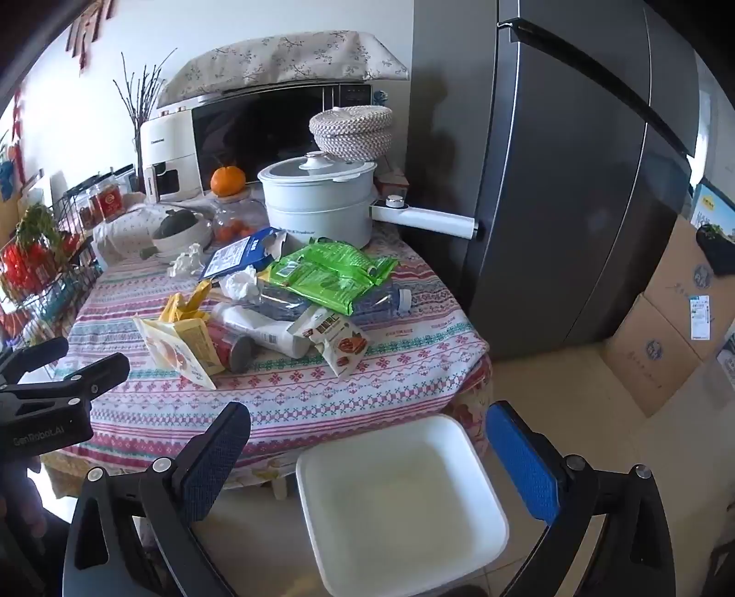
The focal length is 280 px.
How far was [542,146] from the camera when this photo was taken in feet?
1.11

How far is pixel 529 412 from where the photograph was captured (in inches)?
25.06

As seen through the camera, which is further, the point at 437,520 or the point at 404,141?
the point at 404,141

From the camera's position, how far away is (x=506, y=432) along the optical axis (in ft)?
0.30

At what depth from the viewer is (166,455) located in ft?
0.83

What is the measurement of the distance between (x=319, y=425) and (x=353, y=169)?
0.41m

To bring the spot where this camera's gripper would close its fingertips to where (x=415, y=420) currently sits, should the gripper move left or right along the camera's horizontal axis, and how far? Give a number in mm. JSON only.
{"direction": "right", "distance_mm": 58}

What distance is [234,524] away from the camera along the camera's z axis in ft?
1.40

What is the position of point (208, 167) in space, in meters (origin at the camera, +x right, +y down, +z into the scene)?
(-0.405, -0.390, 0.547)

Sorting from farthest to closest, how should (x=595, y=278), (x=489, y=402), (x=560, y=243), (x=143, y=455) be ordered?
(x=595, y=278)
(x=560, y=243)
(x=489, y=402)
(x=143, y=455)

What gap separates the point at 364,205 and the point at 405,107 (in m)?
0.59

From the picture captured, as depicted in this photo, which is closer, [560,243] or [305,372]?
[305,372]

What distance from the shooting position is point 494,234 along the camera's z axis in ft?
1.49

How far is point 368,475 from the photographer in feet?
1.24

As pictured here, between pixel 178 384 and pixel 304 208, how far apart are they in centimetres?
34.7

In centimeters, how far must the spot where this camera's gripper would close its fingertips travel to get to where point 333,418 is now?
19.3

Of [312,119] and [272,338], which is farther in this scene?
[312,119]

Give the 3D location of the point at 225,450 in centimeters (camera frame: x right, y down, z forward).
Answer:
(-5.2, 4.6, 8.6)

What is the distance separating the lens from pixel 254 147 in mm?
544

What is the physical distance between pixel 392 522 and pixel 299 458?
18.6 centimetres

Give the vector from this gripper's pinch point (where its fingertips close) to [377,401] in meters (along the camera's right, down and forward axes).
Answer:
(0.008, 0.054, 0.189)

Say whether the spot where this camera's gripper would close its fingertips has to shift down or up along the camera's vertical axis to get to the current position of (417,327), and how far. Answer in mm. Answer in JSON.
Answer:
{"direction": "up", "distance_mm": 30}

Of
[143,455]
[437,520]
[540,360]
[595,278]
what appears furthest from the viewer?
[540,360]

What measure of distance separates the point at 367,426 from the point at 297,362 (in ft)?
0.41

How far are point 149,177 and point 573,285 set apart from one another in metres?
1.18

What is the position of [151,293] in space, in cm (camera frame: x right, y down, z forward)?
(-47.0, -6.5, 47.4)

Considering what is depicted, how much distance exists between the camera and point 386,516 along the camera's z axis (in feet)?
1.16
